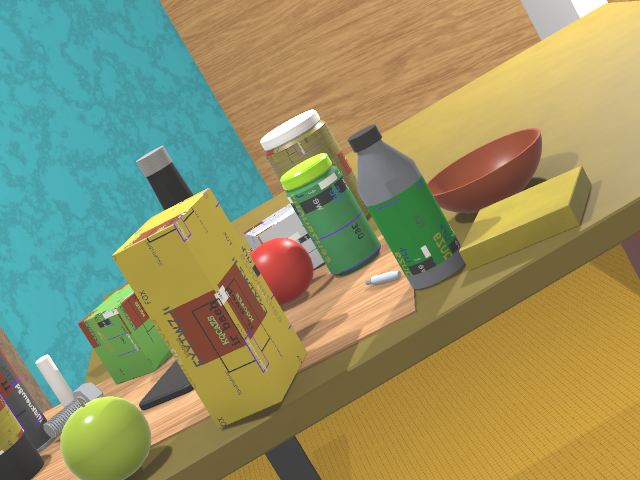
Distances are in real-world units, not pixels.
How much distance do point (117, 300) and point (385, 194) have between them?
0.43 m

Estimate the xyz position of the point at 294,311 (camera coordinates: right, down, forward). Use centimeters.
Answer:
(-2.7, 7.7, 133.0)

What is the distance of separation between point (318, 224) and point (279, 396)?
300 millimetres

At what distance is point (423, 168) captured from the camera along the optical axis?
1.66 m

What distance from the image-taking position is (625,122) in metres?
1.33

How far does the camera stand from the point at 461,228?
4.228 feet

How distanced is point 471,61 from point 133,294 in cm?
336.3

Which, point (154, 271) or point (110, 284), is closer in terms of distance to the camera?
point (154, 271)

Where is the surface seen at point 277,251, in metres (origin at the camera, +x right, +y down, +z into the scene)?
(-0.046, 0.012, 1.341)

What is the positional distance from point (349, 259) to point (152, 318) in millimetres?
321

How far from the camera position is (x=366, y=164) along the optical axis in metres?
1.14

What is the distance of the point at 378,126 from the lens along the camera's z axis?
4.96 metres

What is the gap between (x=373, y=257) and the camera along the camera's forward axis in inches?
53.12

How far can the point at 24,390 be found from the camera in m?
1.36

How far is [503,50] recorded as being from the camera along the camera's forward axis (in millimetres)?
4526

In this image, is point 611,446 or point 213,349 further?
point 611,446
